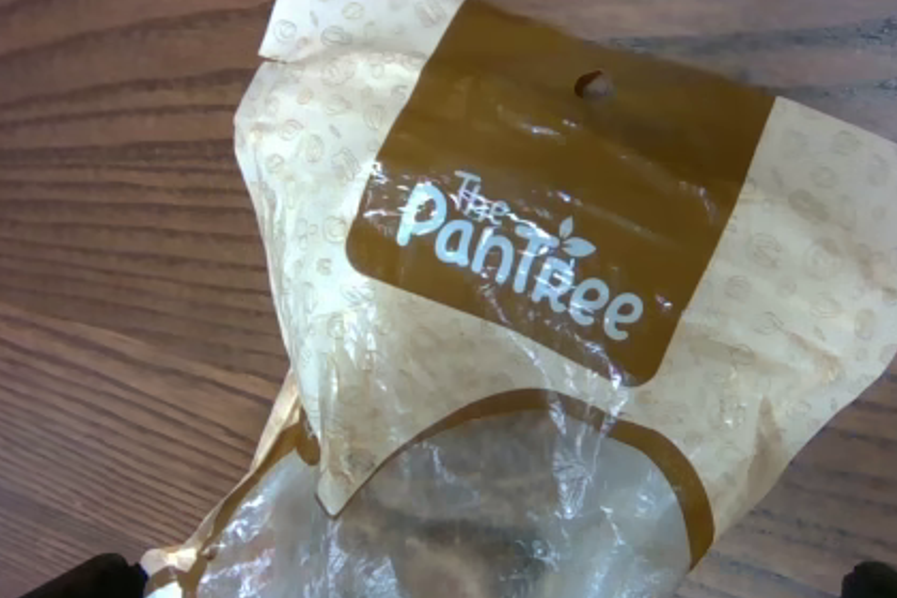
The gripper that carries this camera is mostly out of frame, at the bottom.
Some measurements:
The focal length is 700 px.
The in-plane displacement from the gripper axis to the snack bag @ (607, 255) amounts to 1.9 centimeters to the right and 2.9 centimeters up.
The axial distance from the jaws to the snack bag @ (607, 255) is 6.1 centimeters.
